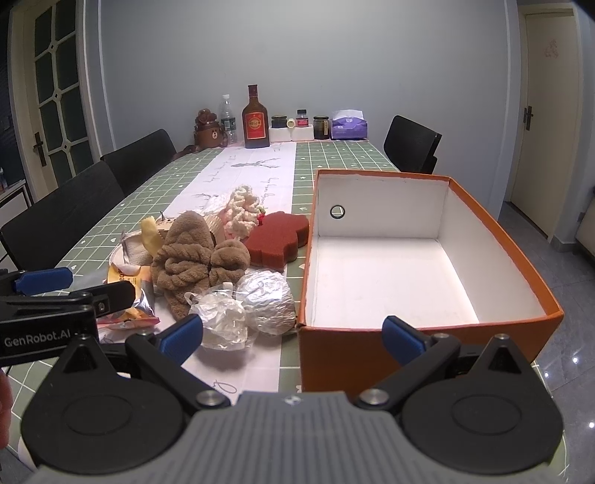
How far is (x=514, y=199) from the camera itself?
2143 mm

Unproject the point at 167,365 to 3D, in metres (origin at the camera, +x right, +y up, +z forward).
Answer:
(-0.036, -0.032, 0.068)

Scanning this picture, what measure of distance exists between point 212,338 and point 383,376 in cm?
16.2

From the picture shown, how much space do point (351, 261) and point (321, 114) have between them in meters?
0.932

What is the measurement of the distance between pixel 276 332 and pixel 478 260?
0.854 ft

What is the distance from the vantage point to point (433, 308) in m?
0.312

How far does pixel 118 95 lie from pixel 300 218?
4.157 feet

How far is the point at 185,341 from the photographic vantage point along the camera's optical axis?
10.9cm

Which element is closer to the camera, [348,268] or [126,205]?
[348,268]

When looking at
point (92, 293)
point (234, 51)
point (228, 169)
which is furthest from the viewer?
point (234, 51)

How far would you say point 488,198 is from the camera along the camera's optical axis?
4.236 feet

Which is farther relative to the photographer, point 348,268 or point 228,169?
point 228,169

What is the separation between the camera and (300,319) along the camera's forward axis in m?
0.162

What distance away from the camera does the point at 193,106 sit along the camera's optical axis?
107.7 cm

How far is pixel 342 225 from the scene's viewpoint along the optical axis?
44.3 centimetres

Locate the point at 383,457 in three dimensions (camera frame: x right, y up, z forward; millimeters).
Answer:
(16, -36, 37)

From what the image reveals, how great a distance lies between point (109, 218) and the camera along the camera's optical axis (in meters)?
0.593

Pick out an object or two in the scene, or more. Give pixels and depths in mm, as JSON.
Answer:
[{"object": "open orange box", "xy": [372, 346], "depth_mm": 161}, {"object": "foil ball", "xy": [266, 298], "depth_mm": 281}, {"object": "crumpled plastic bag", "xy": [221, 320], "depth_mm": 259}, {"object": "red sponge", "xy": [279, 238], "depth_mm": 403}]
